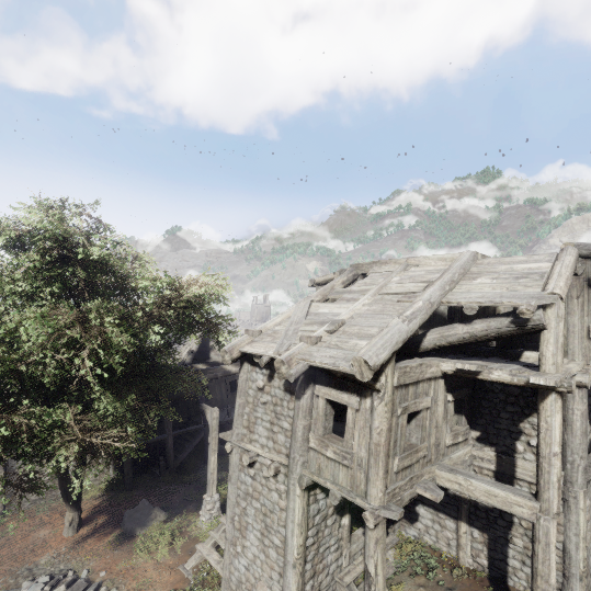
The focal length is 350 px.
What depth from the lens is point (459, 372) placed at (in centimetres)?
836

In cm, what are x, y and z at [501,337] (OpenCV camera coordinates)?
(470, 97, 781)

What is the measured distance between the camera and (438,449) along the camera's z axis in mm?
8818

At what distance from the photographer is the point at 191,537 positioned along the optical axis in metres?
13.5

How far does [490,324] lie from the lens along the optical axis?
7.90 m

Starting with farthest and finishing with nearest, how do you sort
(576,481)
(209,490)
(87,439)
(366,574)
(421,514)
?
1. (209,490)
2. (421,514)
3. (87,439)
4. (576,481)
5. (366,574)

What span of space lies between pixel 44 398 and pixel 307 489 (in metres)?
10.5

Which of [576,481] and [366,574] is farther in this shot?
[576,481]

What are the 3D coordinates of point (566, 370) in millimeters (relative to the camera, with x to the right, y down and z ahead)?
(5857, 1632, 7336)

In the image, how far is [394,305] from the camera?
9.34m

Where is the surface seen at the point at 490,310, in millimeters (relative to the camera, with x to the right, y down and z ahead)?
(9283, 784, 16365)

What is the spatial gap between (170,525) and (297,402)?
34.8 feet

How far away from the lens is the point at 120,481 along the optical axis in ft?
61.6

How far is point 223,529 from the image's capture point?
494 inches

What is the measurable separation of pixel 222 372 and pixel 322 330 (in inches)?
721

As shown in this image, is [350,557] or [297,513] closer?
[297,513]

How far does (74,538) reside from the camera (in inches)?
569

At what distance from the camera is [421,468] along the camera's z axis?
27.2ft

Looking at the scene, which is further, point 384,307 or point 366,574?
point 384,307

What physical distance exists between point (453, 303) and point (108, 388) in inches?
475

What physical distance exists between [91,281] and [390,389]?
10865mm

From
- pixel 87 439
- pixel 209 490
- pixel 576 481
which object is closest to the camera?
pixel 576 481

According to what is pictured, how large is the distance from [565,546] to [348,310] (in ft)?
26.2
